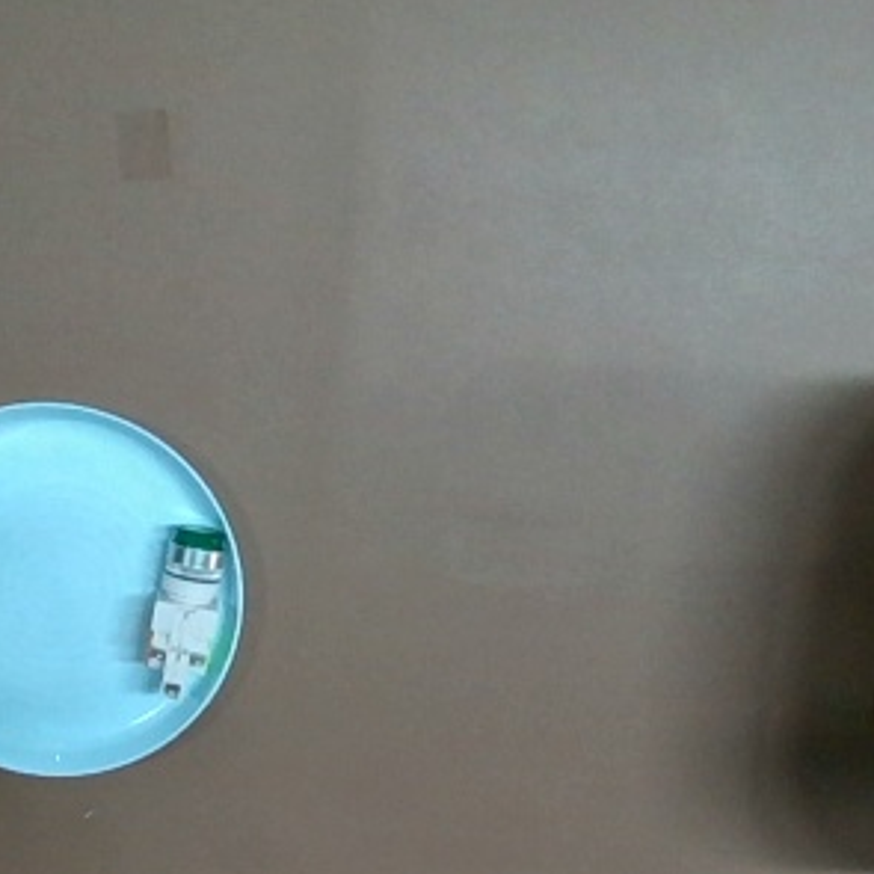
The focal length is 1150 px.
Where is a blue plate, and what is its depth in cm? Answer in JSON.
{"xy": [19, 534], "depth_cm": 56.3}
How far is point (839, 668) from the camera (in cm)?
58.3
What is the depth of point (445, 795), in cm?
59.8
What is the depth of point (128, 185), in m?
0.53
